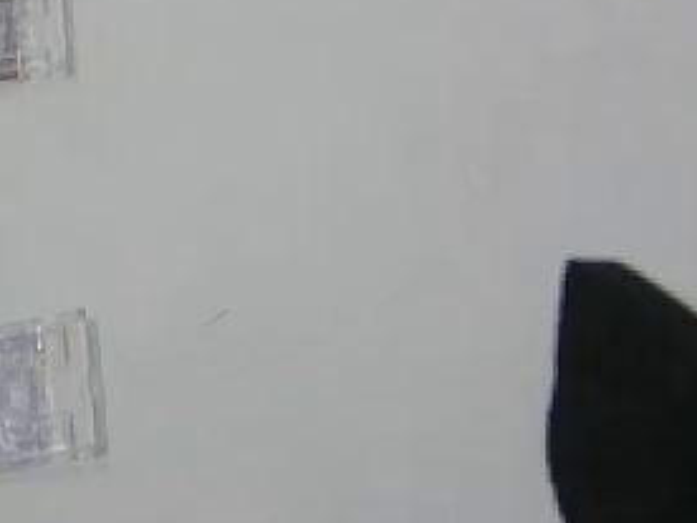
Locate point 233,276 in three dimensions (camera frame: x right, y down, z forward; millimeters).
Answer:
(-33, 5, 358)

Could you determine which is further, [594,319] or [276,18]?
[276,18]

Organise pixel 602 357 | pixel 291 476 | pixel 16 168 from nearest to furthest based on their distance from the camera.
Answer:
pixel 602 357 → pixel 291 476 → pixel 16 168

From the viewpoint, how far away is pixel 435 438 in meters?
0.340

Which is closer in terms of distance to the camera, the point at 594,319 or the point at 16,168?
the point at 594,319

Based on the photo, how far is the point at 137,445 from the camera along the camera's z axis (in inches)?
13.07

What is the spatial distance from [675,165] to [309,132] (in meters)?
0.111

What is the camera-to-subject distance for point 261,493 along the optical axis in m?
0.329

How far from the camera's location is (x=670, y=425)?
102 mm

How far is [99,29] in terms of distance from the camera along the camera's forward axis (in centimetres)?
39.6

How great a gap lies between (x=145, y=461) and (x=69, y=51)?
13.9cm

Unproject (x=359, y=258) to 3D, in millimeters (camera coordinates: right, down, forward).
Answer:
(3, -1, 364)

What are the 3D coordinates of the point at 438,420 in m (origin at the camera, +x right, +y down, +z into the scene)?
(0.023, 0.041, 0.343)

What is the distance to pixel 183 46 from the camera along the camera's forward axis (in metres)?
0.395

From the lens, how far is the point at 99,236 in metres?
0.360

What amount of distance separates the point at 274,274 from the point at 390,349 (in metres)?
0.039

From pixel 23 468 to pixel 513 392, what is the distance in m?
0.132

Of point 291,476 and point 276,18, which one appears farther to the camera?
point 276,18

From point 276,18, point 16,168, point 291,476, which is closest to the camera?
point 291,476

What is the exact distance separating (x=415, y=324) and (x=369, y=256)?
24mm

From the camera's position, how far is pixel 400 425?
13.43 inches

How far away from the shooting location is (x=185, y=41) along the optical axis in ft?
1.301

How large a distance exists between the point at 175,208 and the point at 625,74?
0.495 feet
